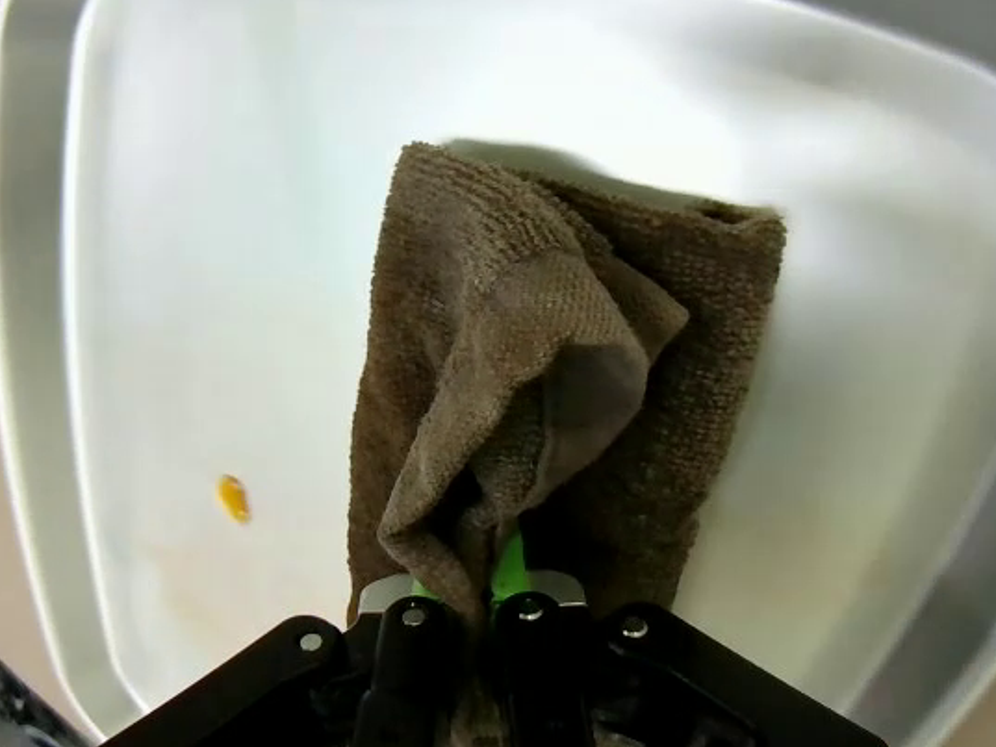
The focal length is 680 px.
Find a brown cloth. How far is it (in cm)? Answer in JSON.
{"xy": [566, 332], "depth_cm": 10.1}
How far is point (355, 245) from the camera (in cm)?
15.7
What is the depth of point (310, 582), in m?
0.197
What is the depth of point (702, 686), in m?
0.078
